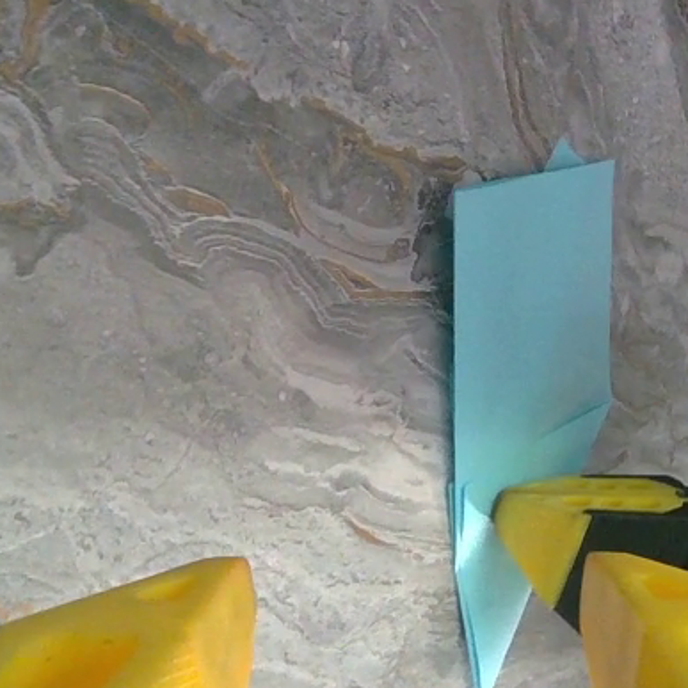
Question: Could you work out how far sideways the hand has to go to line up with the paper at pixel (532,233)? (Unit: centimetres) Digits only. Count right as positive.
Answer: 4.1

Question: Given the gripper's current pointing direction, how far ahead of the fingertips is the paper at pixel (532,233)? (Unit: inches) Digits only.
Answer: 6.6

